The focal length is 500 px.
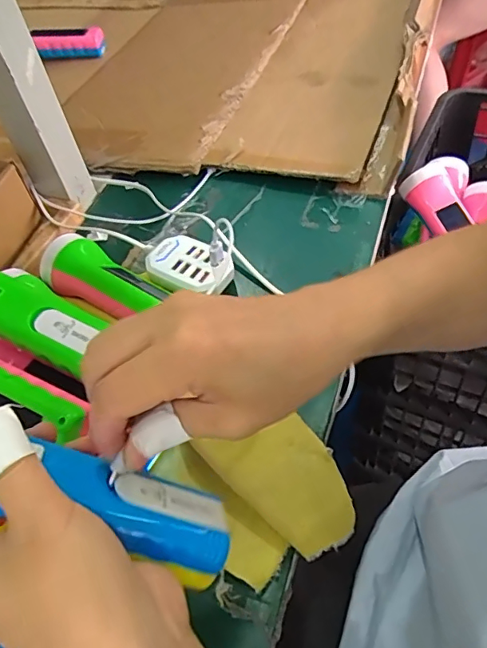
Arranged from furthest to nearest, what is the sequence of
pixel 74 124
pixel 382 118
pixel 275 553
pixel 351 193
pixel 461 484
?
pixel 74 124 > pixel 382 118 > pixel 351 193 > pixel 461 484 > pixel 275 553

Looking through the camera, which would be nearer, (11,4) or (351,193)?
(11,4)

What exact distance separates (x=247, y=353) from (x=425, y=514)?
25.2cm

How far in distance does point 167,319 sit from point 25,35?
13.45 inches

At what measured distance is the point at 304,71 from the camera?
0.638 meters

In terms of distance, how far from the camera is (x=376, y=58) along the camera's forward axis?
628mm

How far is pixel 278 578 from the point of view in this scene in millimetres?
297

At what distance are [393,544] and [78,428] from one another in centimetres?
26.1

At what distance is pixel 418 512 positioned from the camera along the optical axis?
1.273 ft

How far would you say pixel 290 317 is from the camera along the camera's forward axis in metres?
0.221

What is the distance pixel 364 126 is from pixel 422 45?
0.549 ft

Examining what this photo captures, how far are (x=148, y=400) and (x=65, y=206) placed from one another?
363 millimetres

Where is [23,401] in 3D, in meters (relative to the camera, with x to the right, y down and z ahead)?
(-0.132, 0.046, 0.300)

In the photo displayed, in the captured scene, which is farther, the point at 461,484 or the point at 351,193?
the point at 351,193

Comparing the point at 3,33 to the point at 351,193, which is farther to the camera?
the point at 351,193

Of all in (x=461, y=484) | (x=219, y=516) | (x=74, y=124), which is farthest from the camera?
(x=74, y=124)

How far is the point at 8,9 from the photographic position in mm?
387

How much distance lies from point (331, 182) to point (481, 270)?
0.239 metres

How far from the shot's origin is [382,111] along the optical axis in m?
0.553

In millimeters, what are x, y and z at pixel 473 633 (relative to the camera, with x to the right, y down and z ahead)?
(138, 185, 313)

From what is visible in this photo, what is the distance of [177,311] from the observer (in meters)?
0.205

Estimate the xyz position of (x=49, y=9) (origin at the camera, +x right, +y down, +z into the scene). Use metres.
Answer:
(-0.359, -0.582, 0.904)

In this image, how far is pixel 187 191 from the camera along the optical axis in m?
0.524
